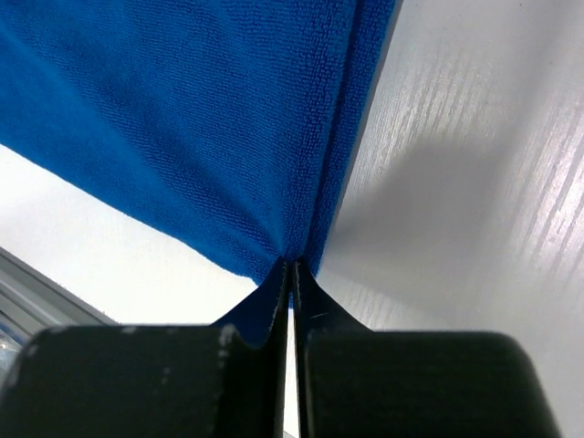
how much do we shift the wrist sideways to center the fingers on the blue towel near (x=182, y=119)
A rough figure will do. I'd say 2 in to the left.
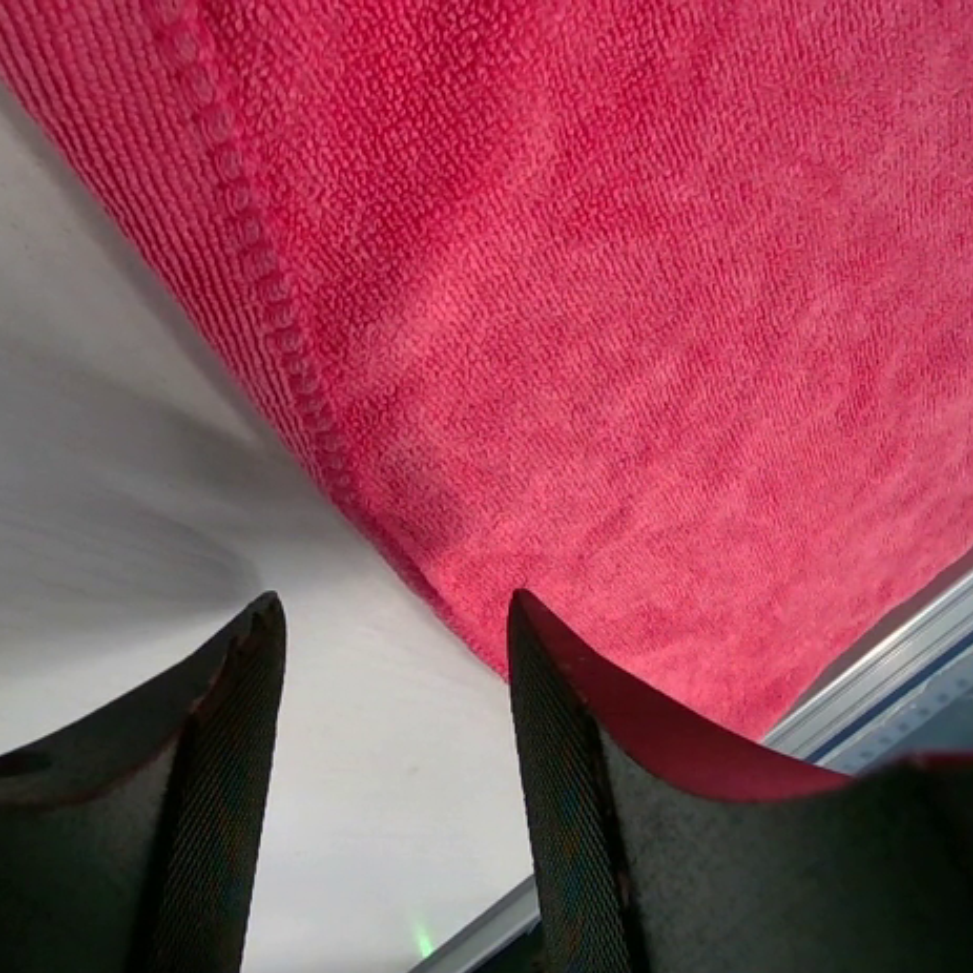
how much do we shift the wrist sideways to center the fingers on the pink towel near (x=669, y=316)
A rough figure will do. I'd say 2 in to the right.
